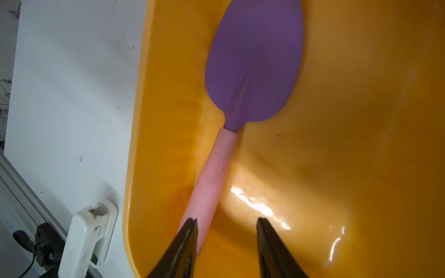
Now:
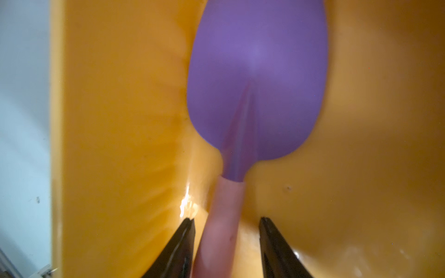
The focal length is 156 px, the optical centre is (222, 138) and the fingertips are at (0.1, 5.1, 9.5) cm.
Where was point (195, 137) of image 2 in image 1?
[210, 103]
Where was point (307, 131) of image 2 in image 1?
[285, 100]
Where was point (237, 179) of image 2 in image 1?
[233, 130]
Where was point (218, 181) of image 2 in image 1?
[220, 130]
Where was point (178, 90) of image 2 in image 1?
[200, 63]
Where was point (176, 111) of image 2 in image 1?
[198, 79]
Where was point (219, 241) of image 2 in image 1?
[215, 167]
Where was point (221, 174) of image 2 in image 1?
[222, 127]
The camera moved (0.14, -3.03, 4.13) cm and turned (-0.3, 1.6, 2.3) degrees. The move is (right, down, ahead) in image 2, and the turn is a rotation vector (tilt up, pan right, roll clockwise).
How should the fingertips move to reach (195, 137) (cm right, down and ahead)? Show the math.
Same point in image 1: (210, 103)
Lens distortion: small
Without the rotation = (210, 103) rotated by (0.3, -1.6, -2.3) degrees = (204, 103)
Shift in y = 103 - 137 = -34 px
Pixels from centre = 103 - 138 = -35 px
Depth = (focal length * move down - pixels from centre * move ahead) / shift = (156 * (-3.03) - (-35) * 4.13) / (-34) = (-472.68 - (-144.55)) / (-34) = -328.13 / (-34) = 9.7 cm
Right of the camera = (x - centre x) * depth / focal length = (195 - 222) * 9.7 / 156 = -1.7 cm
Down from the camera = (y - centre y) * depth / focal length = (137 - 138) * 9.7 / 156 = -0.1 cm
From the fingertips = (right, down, depth) - fingertips = (-1.7, -0.1, 9.7) - (0.1, 5.1, 9.5) = (-1.8, -5.2, 0.2) cm
Would the fingertips close on that exact spot? no
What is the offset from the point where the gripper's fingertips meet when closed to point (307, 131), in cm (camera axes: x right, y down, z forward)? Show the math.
Same point in image 1: (285, 100)
Lens distortion: small, but non-square pixels can throw off triangulation
Depth ≈ 7.8 cm
Right of the camera = (x - centre x) * depth / focal length = (307 - 222) * 7.8 / 156 = 4.2 cm
Down from the camera = (y - centre y) * depth / focal length = (131 - 138) * 7.8 / 156 = -0.4 cm
From the fingertips = (right, down, depth) - fingertips = (4.2, -0.4, 7.8) - (0.1, 5.1, 9.5) = (4.1, -5.5, -1.7) cm
Would the fingertips close on that exact spot? no
